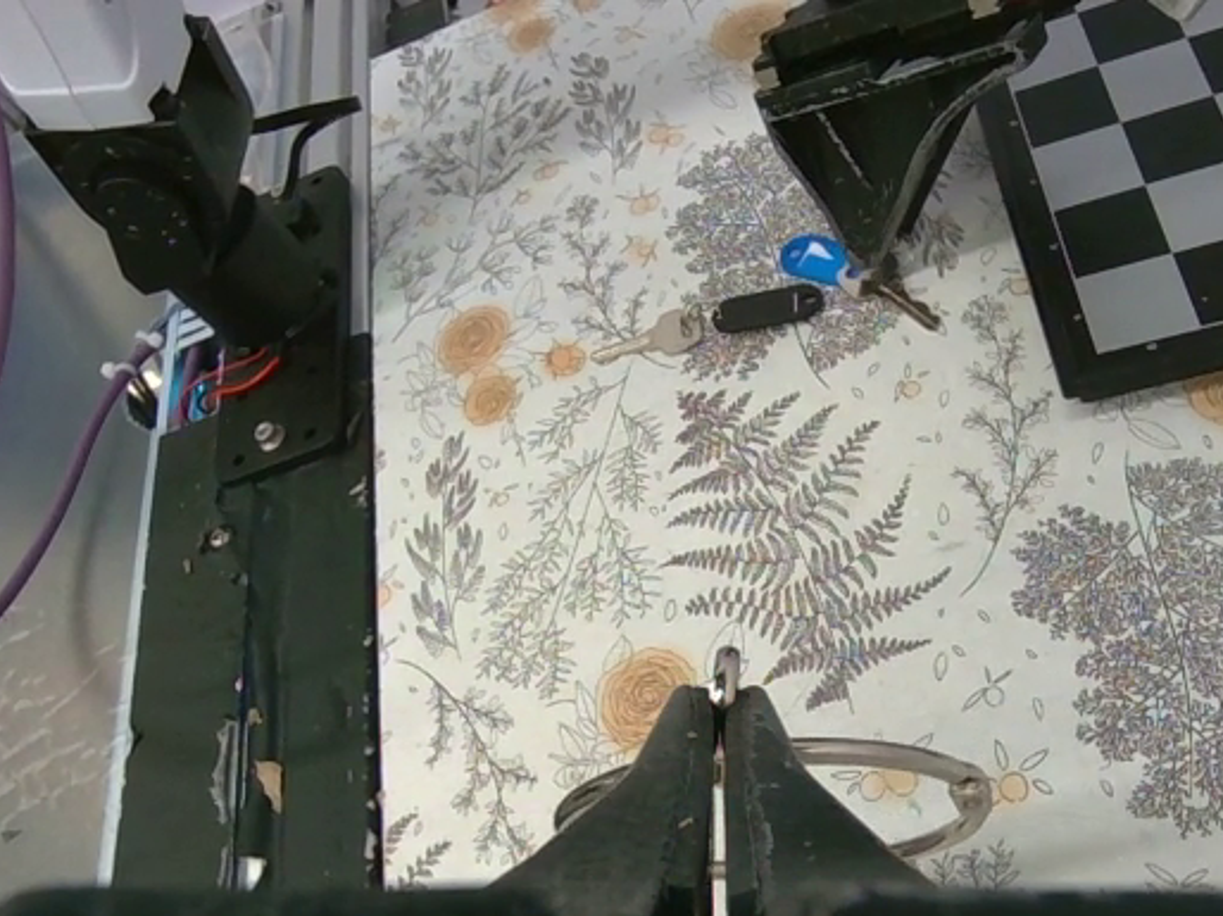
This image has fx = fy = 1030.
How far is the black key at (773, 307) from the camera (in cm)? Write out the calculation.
Actual size: about 5.0 cm
Edges: (711, 321), (825, 297)
Size in pixels = sqrt((825 - 711)^2 + (321 - 297)^2) = 116 px
Distance = focal length * actual size / size in pixels = 1030 * 5.0 / 116 = 44.4 cm
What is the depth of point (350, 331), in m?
0.524
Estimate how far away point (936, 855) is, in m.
0.331
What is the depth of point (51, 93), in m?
0.381
